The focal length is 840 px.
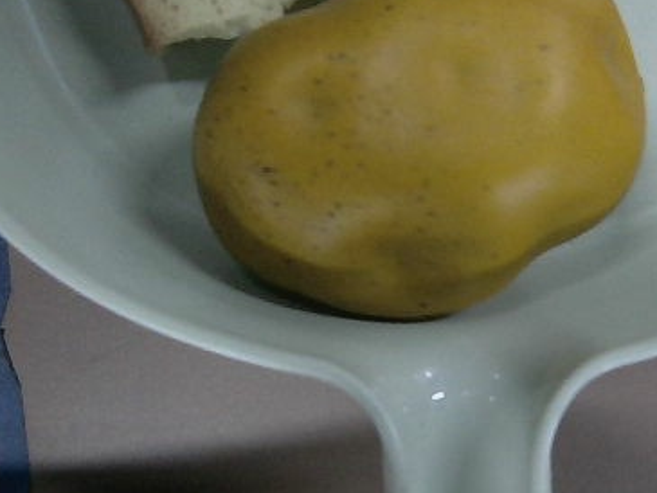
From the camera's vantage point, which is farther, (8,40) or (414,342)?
(8,40)

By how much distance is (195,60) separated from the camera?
19.4 centimetres

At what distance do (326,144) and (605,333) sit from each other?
61mm

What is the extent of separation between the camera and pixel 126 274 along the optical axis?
160 mm

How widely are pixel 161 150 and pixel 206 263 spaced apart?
0.030m

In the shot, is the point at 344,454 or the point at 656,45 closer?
the point at 656,45

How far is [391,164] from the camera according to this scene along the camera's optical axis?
0.491ft

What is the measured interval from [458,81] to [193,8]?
60 mm

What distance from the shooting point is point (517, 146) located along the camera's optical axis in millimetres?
149

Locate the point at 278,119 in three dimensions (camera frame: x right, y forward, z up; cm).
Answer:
(-0.9, 15.4, 2.3)

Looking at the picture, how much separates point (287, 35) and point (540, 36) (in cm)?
4.7

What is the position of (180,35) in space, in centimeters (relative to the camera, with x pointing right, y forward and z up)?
(-3.0, 17.8, 4.4)

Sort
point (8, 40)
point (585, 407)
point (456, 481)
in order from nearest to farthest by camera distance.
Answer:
1. point (456, 481)
2. point (8, 40)
3. point (585, 407)

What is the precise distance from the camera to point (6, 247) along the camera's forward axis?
0.233m

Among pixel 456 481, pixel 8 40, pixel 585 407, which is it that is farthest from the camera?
pixel 585 407

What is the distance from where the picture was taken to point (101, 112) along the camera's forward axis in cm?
19.3

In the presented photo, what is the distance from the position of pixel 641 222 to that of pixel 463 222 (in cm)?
6.0

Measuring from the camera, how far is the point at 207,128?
0.525 feet

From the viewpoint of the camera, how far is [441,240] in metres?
0.152

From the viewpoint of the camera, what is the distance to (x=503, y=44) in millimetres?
151

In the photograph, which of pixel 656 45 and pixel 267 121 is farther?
pixel 656 45

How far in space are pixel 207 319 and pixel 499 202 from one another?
57 millimetres

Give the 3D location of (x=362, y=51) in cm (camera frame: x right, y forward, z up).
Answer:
(0.6, 15.1, 3.5)
